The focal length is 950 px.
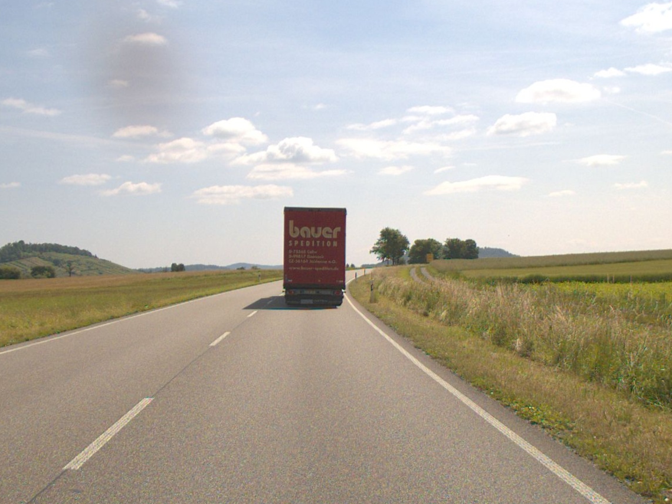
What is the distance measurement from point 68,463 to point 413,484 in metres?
2.71

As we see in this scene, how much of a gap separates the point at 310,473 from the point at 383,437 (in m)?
1.65

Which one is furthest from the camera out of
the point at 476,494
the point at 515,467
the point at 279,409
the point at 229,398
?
the point at 229,398

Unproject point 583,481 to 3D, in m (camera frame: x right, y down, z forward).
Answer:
(1.82, 1.61, 7.05)

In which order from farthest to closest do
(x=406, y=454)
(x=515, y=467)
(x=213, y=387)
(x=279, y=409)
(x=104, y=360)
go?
(x=104, y=360), (x=213, y=387), (x=279, y=409), (x=406, y=454), (x=515, y=467)

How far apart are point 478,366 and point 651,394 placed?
335 cm

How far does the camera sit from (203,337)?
2143 cm

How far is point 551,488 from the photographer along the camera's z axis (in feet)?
22.7

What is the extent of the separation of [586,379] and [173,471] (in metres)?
8.57

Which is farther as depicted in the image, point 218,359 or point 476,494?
point 218,359

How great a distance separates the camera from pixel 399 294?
4633cm

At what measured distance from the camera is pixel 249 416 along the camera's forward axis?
996 centimetres

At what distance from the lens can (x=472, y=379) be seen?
45.2 ft

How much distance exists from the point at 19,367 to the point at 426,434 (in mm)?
8444

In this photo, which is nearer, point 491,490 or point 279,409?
point 491,490

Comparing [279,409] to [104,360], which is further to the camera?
[104,360]

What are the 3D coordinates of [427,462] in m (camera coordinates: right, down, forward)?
(0.74, 1.62, 7.67)

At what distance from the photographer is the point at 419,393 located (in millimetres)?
11974

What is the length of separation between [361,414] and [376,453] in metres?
2.05

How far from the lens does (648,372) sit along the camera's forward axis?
1226cm

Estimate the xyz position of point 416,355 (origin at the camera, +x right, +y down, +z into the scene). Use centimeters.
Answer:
(147, 180, 1735)

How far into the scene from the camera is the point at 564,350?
1609 cm

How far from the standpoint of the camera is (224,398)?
443 inches
